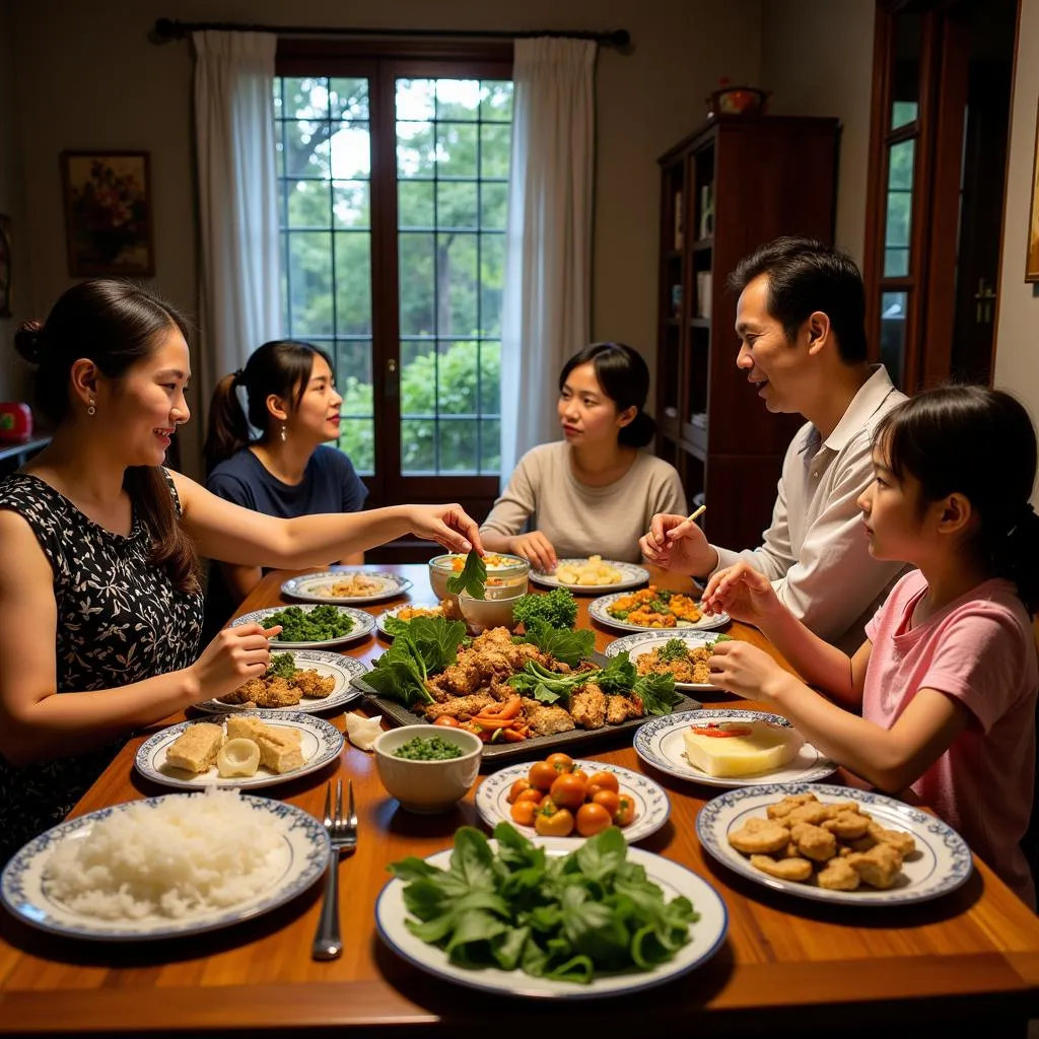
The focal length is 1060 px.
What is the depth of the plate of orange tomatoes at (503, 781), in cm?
122.6
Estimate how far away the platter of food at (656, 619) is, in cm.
216.0
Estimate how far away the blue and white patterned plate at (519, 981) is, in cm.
94.7
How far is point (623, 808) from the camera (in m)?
1.22
